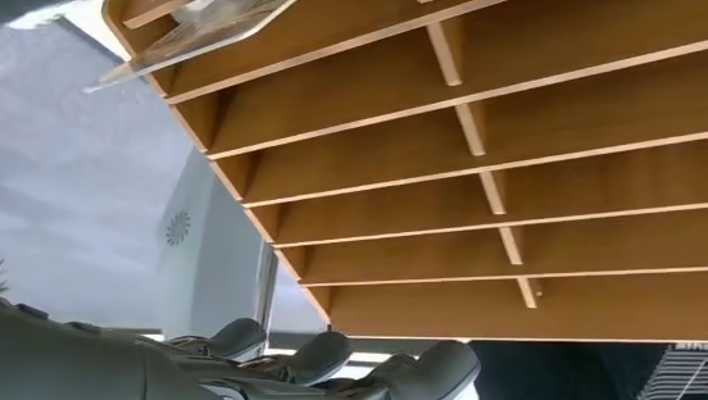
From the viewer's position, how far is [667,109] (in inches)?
5.99

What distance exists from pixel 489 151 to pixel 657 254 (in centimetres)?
6.4

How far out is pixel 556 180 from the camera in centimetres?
18.3

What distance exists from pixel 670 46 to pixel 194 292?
1.302m

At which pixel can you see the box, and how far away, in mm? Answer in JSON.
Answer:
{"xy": [599, 112], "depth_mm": 161}

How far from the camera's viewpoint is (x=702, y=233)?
177 mm

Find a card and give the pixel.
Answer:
(214,3)

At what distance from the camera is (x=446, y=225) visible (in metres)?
0.196

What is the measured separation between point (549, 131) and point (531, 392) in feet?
2.067

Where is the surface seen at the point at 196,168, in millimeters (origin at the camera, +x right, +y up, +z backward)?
(-432, 86, -1496)

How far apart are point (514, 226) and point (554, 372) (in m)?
0.599

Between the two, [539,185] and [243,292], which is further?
[243,292]

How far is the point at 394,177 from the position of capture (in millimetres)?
187

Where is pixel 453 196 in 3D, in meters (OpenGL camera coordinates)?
(0.035, 0.001, -0.199)

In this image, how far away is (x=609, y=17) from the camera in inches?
5.68

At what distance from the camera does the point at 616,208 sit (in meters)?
0.171

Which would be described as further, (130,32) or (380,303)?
(380,303)

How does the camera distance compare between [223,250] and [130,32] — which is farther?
[223,250]

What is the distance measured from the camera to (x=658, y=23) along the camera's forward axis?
0.452 ft
